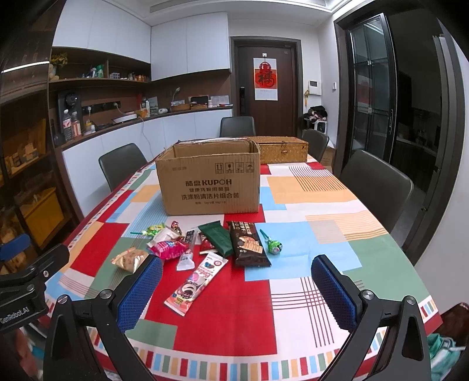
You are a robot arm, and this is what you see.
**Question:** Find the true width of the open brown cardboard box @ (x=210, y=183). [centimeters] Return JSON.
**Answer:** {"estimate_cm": 22.8}

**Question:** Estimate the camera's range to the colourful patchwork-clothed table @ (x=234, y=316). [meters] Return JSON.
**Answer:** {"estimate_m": 0.214}

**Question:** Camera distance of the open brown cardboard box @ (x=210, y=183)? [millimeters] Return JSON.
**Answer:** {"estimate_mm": 387}

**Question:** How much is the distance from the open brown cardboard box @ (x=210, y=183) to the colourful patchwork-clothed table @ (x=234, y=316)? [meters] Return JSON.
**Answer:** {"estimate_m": 0.269}

